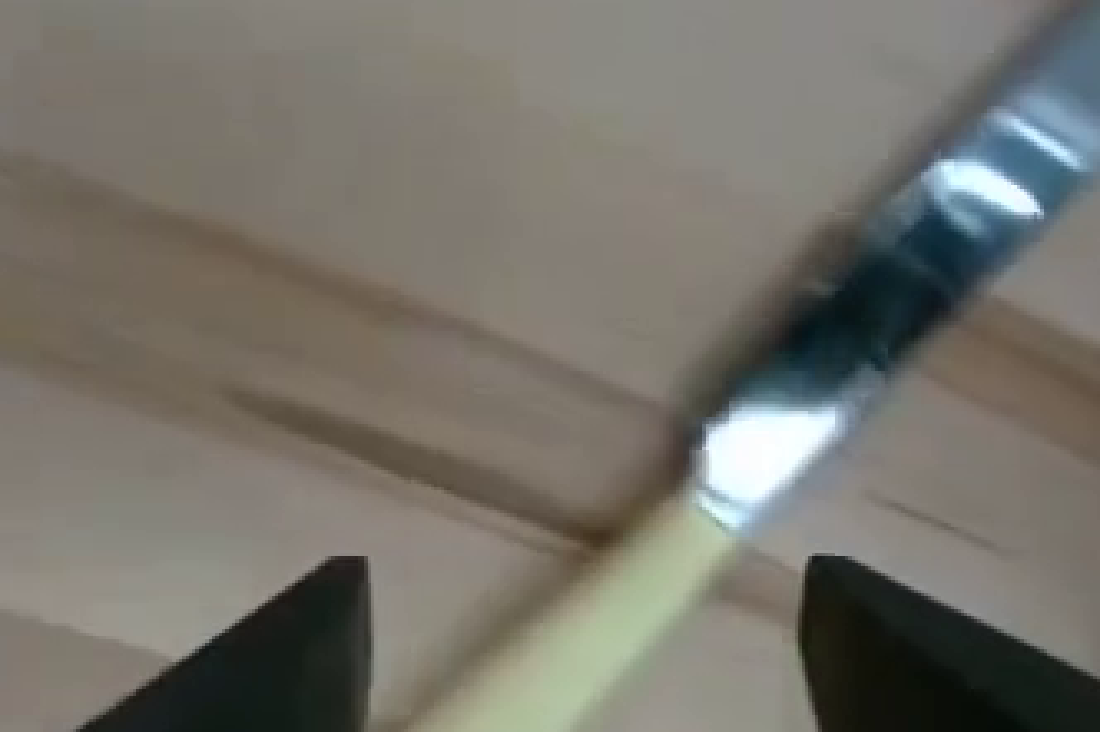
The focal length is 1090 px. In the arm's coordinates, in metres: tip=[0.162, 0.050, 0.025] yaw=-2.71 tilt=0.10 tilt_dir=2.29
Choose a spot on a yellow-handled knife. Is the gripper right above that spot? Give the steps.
Yellow-handled knife: pixel (786, 471)
Going straight down, the gripper lands at: (580, 446)
Error right in the picture: about 0.027 m
Error up in the picture: about -0.004 m
Picture right, in the arm's axes = (cos(yaw), sin(yaw)) = (cos(-2.71), sin(-2.71)) = (-0.908, -0.418)
Picture up, in the arm's axes = (-sin(yaw), cos(yaw)) = (0.418, -0.908)
Move = error right * picture right + error up * picture up = 0.027 * (-0.908, -0.418) + (-0.004) * (0.418, -0.908) = (-0.026, -0.008) m
New position = tip + move = (0.162, 0.050) + (-0.026, -0.008) = (0.136, 0.042) m
Distance to move = sqrt((-0.026)^2 + (-0.008)^2) = 0.027 m
Lined up (within 0.02 m)? 0.027 >= 0.02, so no
